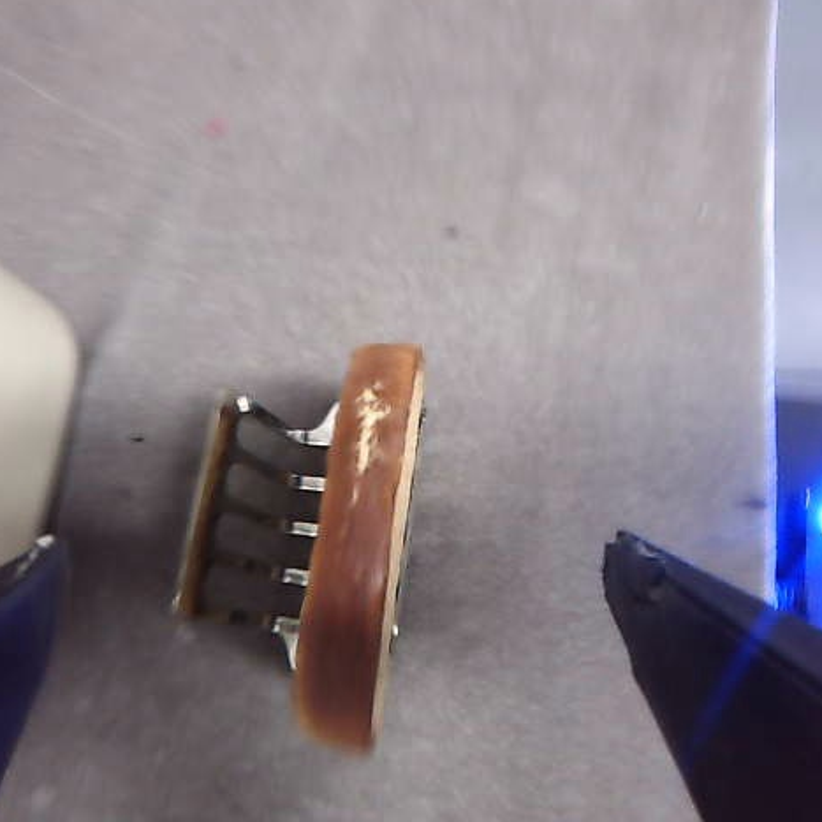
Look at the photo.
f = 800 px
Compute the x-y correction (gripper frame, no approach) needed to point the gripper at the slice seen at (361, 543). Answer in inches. 0.2 inches to the right, 1.0 inches down.
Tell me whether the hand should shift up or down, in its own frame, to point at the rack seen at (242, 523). Down.
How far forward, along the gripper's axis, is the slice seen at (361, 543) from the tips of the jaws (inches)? 1.9 inches.
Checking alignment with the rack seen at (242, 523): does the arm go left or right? Left.
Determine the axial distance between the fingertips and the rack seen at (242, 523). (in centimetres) 18.1 centimetres.
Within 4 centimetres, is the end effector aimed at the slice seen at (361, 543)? Yep.
